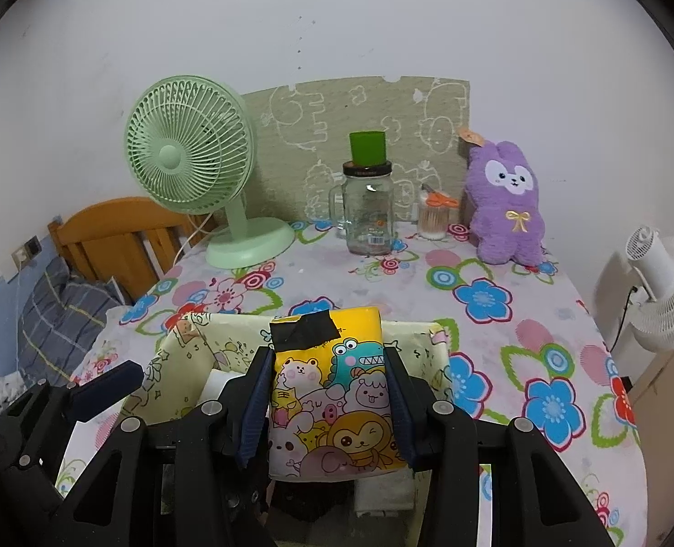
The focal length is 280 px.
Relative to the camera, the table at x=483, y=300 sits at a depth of 0.326 meters.
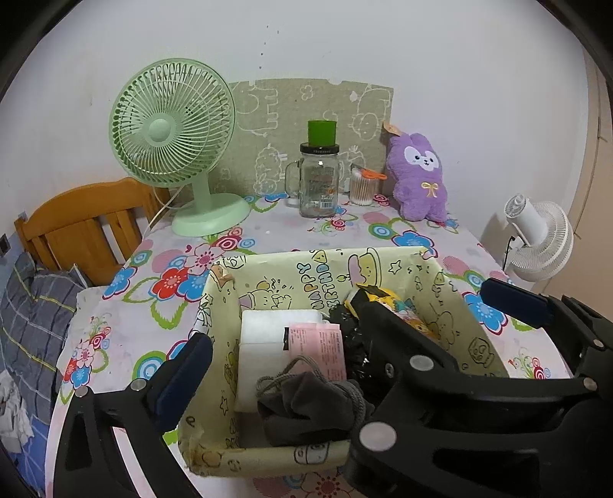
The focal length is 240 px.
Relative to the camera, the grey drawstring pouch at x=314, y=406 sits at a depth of 0.094 meters.
